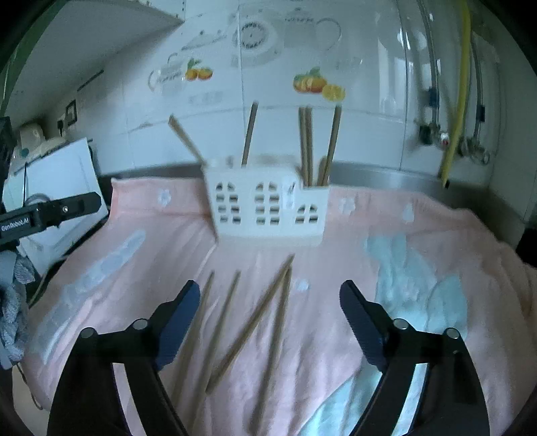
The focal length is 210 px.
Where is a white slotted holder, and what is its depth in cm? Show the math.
Pixel: (258, 203)
Opposite edges: (209, 202), (326, 207)
Size in the image = sqrt((326 - 209)**2 + (207 - 202)**2) = 117 px
True size ~ 18.7 cm
Depth = focal length * true size / size in the image = 210 * 18.7 / 117 = 33.6 cm
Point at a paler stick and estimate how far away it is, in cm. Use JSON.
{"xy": [254, 320], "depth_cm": 23.6}
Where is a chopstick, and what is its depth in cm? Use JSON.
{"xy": [172, 121], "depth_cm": 22.8}
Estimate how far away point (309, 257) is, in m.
0.328
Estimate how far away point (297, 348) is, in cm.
20.0
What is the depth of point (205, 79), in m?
0.332
